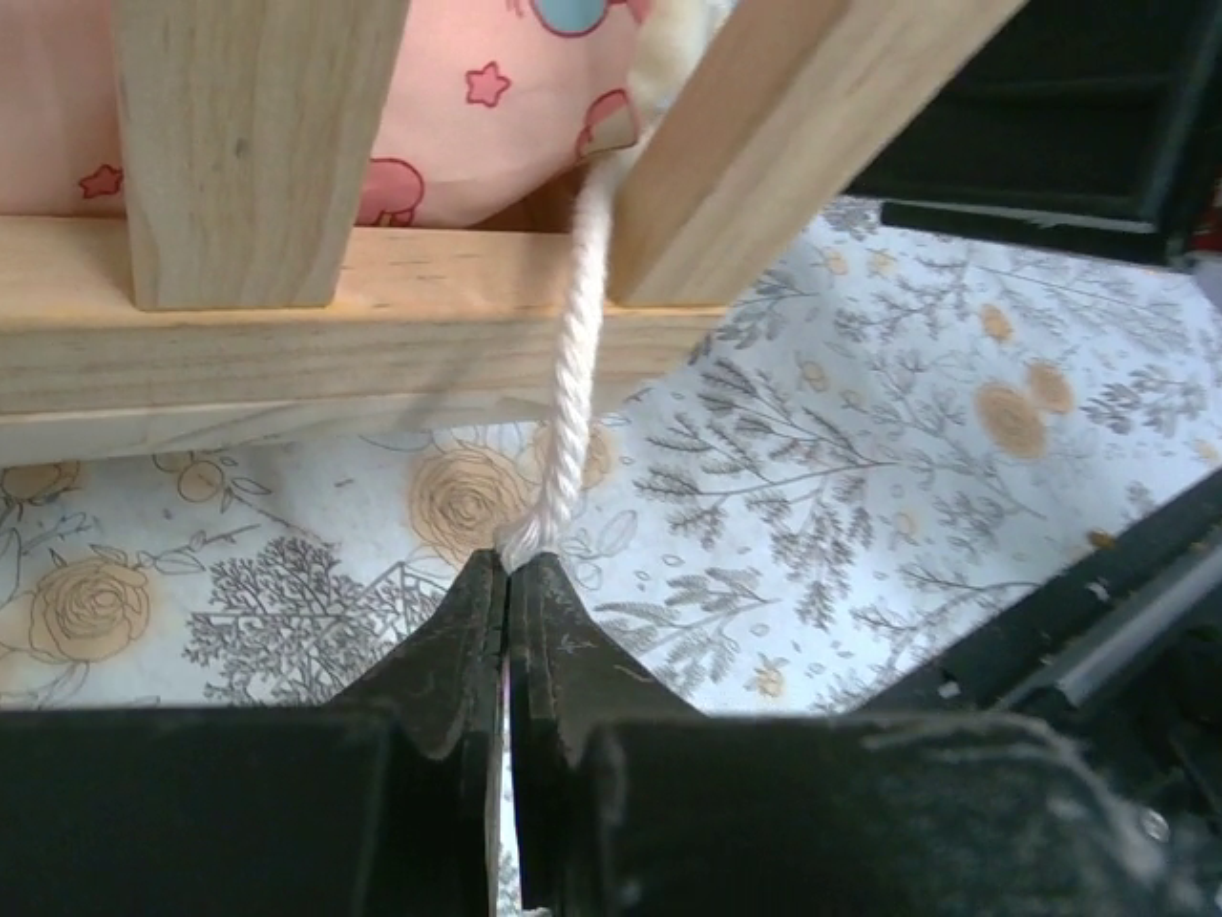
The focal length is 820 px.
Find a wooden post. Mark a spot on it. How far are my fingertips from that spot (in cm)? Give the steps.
Where the fingertips would meet: at (518, 571), depth ≈ 14.9 cm
Wooden post: at (254, 77), depth ≈ 8.0 cm
Ahead = object depth - fingertip depth = 8.0 - 14.9 = -6.9 cm
Right of the fingertips ≈ -2.5 cm
Down from the fingertips ≈ -5.7 cm
Total distance = sqrt(ahead^2 + right^2 + down^2) = sqrt((-6.9)^2 + (-2.5)^2 + (-5.7)^2) = 9.3 cm
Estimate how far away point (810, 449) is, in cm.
31.1
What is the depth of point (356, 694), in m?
0.083
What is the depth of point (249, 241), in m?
0.099
